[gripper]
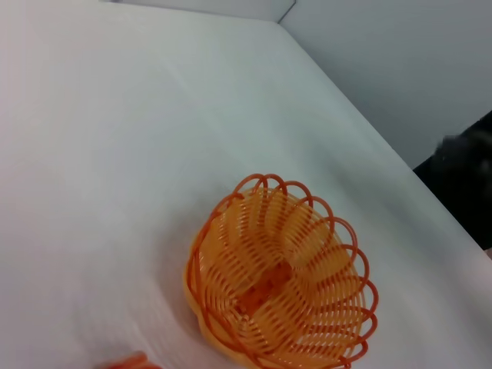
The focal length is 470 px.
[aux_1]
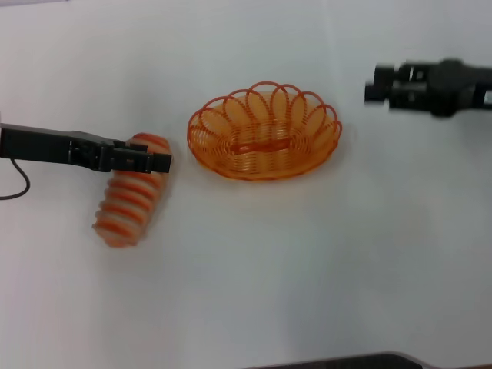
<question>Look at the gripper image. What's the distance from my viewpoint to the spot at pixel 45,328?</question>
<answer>23.0cm</answer>
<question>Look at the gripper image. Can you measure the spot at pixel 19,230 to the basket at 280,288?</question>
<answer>17.8cm</answer>
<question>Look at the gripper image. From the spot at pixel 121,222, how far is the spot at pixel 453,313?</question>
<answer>40.1cm</answer>
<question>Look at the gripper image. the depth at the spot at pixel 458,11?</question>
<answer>67.6cm</answer>
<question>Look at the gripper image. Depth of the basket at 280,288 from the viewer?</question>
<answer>33.9cm</answer>
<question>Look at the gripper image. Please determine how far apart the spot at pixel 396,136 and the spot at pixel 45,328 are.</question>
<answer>66.2cm</answer>
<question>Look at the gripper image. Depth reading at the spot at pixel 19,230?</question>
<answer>25.3cm</answer>
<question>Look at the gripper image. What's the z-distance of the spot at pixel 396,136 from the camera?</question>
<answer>77.1cm</answer>
